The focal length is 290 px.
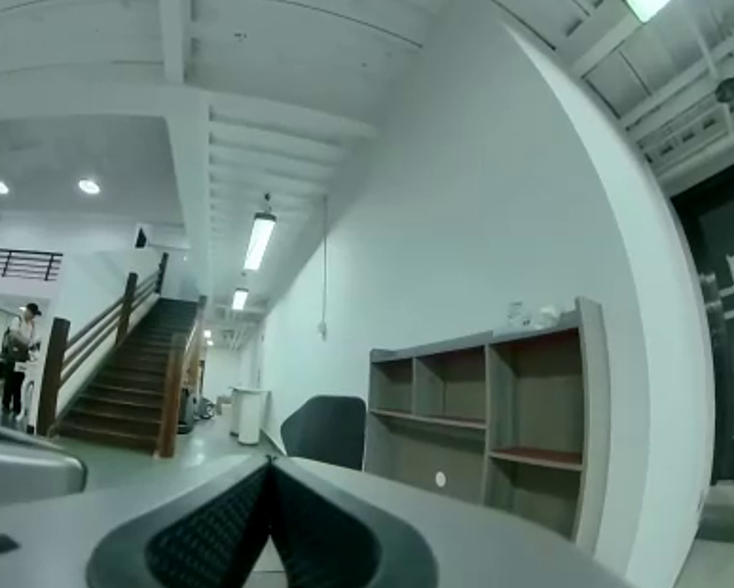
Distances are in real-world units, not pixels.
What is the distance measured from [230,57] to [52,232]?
4.528 m

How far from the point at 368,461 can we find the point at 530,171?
1194mm

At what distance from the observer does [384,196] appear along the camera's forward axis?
5.424 ft

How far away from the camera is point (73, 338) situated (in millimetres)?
2037

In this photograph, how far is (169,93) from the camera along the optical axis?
1.206 m

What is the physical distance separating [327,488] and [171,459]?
2995 mm

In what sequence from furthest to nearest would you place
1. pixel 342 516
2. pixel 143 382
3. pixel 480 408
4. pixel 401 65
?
pixel 143 382
pixel 401 65
pixel 480 408
pixel 342 516

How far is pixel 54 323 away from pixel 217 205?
2154 millimetres

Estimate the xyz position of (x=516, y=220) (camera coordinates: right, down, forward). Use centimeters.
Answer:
(45.7, -22.0, 86.7)

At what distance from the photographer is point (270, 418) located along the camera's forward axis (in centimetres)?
333.8

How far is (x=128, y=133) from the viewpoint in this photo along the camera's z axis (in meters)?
2.041

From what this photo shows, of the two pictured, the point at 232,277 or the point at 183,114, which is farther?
the point at 232,277

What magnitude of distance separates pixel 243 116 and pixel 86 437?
326.9 cm

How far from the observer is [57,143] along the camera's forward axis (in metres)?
1.775

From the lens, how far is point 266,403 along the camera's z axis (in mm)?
3519

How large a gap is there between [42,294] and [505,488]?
6.014 meters

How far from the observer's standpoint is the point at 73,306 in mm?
2118

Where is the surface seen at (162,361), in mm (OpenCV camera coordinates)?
(-2788, 921, 3181)

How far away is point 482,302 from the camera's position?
0.946 meters

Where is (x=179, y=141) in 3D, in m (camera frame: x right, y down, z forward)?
(-1.201, -1.097, 1.559)

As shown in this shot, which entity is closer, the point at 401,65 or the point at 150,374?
the point at 401,65

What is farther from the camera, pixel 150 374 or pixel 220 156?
pixel 150 374

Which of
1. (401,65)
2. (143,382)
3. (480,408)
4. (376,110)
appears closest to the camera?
(480,408)
